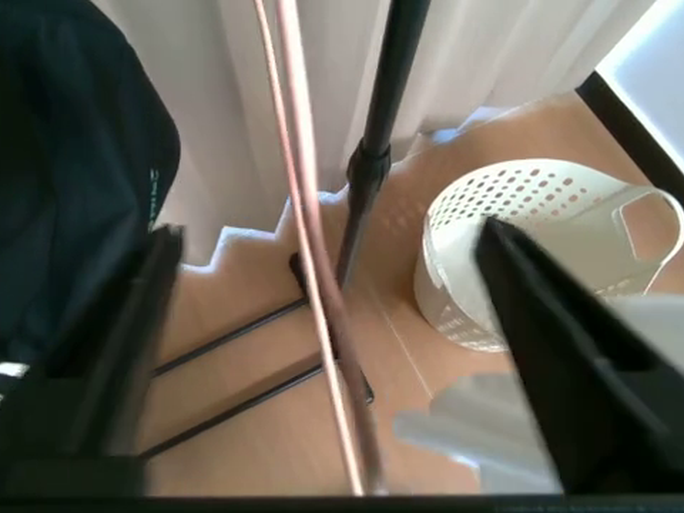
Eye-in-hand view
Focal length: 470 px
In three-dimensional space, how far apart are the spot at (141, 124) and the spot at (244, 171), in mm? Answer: 497 mm
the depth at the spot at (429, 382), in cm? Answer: I'd estimate 117.4 cm.
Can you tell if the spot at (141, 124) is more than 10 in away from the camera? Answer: Yes
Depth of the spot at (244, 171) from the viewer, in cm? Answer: Looks like 92.4 cm.
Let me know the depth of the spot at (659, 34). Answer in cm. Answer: Estimated at 119.5 cm.
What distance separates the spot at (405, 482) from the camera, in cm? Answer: I'd say 109.5 cm.
